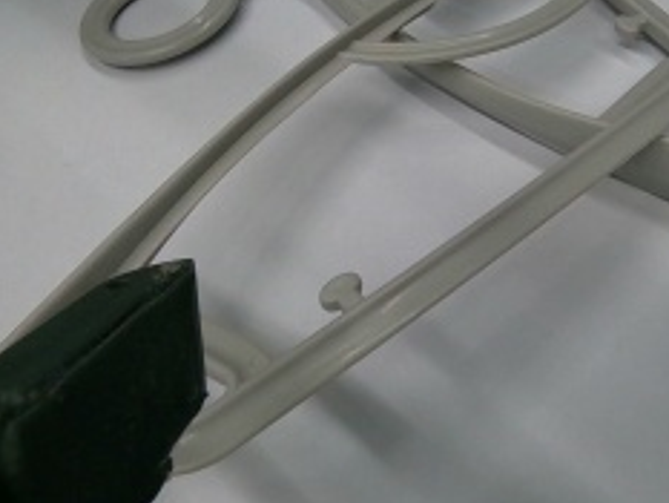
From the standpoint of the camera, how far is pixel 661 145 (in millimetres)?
156

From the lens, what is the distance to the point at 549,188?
146 mm

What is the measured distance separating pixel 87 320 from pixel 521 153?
0.151 meters

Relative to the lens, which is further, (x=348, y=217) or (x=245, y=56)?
(x=245, y=56)

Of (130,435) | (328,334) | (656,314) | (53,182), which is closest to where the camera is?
(130,435)

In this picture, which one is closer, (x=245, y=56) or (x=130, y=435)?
(x=130, y=435)

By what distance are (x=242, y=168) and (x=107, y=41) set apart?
90mm

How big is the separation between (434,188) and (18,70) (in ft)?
0.589

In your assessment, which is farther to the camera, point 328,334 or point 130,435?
point 328,334

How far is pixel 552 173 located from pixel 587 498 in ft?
0.252

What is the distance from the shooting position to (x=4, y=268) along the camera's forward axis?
21.3 centimetres

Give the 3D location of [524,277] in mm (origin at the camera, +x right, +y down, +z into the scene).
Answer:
(53, 7, 170)

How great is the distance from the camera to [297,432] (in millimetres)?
162

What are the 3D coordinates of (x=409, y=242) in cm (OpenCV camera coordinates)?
(2.3, -0.3, 18.5)

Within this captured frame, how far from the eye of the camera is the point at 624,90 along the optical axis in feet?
0.649

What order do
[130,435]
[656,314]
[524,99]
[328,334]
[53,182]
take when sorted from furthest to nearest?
[53,182], [524,99], [656,314], [328,334], [130,435]

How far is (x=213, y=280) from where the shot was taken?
0.193m

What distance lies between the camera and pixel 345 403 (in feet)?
0.534

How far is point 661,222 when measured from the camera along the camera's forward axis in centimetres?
16.9

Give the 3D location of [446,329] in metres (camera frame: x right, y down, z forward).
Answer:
(0.031, 0.021, 0.167)

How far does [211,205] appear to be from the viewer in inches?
8.23

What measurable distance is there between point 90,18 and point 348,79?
11.6 centimetres

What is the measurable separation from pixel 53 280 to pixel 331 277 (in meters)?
0.086
